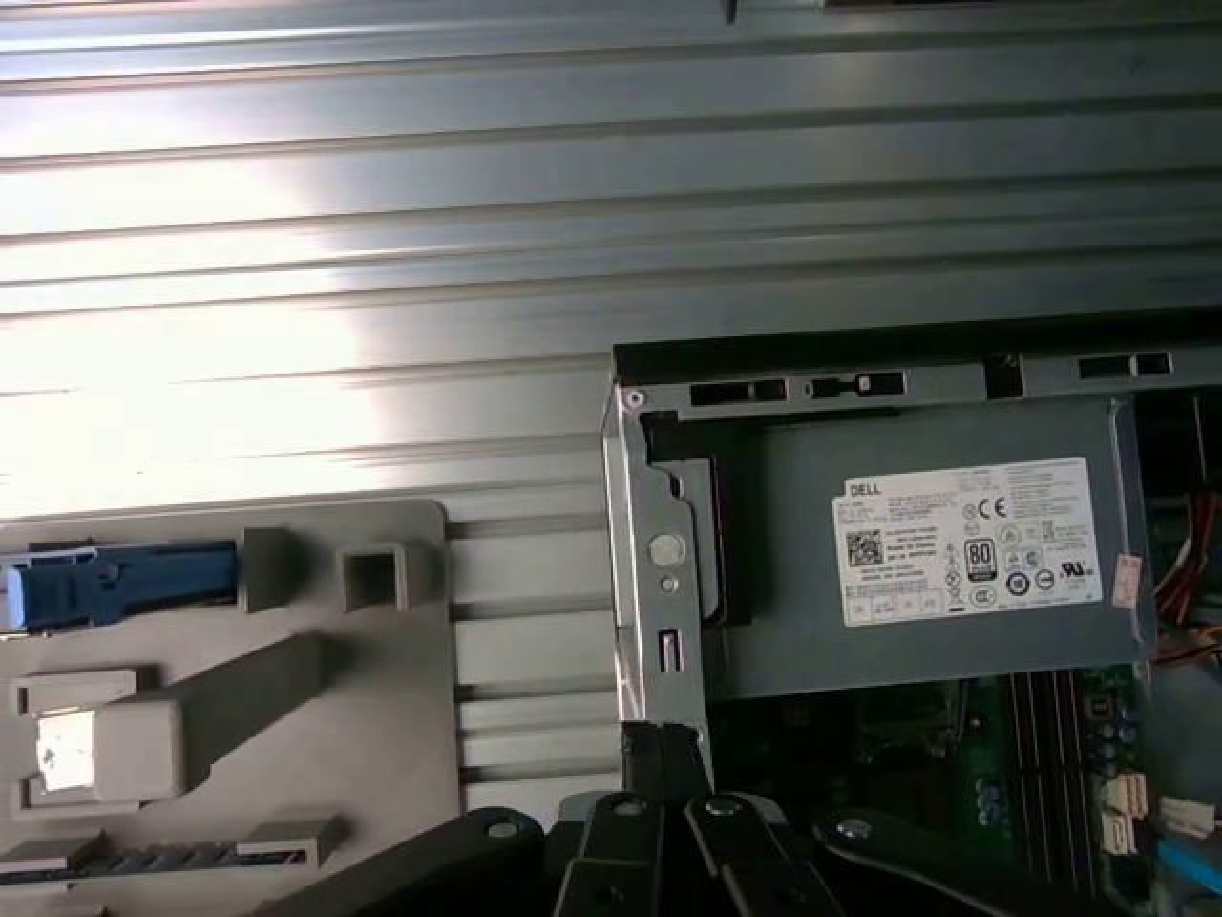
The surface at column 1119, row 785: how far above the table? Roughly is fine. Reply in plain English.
It's 2 cm up.
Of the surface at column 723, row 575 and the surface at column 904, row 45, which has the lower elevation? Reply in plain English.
It's the surface at column 904, row 45.
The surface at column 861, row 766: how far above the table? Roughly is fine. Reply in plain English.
It's 2 cm up.
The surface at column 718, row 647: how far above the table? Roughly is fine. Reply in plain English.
Its height is 16 cm.
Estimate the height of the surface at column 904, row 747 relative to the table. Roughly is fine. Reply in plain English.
Its height is 2 cm.
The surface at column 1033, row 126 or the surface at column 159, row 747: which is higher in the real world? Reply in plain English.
It's the surface at column 159, row 747.
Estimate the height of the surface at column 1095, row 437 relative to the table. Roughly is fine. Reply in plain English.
It's 16 cm up.
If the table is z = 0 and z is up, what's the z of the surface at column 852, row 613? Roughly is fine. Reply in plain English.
It's 16 cm up.
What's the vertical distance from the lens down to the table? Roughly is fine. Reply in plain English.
The camera is at 38 cm.
